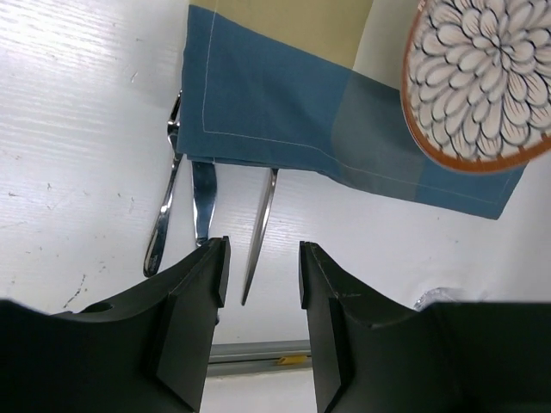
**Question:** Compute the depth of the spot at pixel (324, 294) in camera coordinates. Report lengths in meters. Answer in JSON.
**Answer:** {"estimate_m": 0.089}

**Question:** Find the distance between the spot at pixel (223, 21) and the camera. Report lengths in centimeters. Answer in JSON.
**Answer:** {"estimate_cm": 26.1}

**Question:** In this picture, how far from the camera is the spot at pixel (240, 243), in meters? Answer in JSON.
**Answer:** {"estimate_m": 0.353}

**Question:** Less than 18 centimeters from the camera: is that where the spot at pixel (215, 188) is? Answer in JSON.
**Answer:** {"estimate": false}

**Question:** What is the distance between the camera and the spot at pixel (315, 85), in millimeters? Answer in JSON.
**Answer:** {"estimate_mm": 310}

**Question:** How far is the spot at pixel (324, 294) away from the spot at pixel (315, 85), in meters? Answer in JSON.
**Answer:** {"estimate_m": 0.261}

